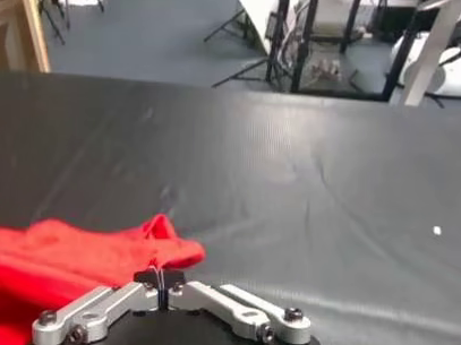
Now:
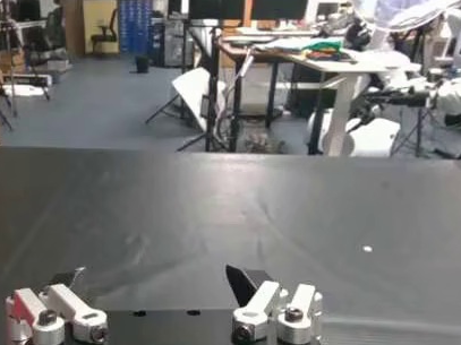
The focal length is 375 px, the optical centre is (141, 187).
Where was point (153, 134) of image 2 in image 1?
[211, 54]
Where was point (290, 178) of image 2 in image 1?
[356, 130]
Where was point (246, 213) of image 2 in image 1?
[297, 171]
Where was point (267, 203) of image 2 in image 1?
[324, 160]
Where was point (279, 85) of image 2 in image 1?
[364, 1]
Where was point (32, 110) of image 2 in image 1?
[85, 22]
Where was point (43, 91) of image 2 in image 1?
[97, 0]
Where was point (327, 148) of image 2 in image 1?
[411, 82]
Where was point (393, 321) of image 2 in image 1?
[450, 323]
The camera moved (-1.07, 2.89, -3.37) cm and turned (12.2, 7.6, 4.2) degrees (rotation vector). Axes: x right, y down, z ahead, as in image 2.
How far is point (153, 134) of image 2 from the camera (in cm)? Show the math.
Same point in image 1: (211, 54)
Lens distortion: small
Corrected for the turn = (211, 54) rotated by (-12.2, -7.6, -4.2) degrees = (152, 137)
Shift in y = 137 - 134 = 3 px, too small to triangulate
Depth ~ 317.9 cm
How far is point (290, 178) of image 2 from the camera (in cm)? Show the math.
Same point in image 1: (356, 130)
Lens distortion: small
Corrected for the turn = (356, 130) rotated by (-12.2, -7.6, -4.2) degrees = (290, 199)
Shift in y = 199 - 178 = 21 px
Pixels from centre = 199 - 187 = 12 px
Depth = (focal length * move down - pixels from centre * move ahead) / shift = (375 * 2.89 - 12 * (-3.37)) / 21 = (1083.75 - (-40.44)) / 21 = 1124.19 / 21 = 53.5 cm
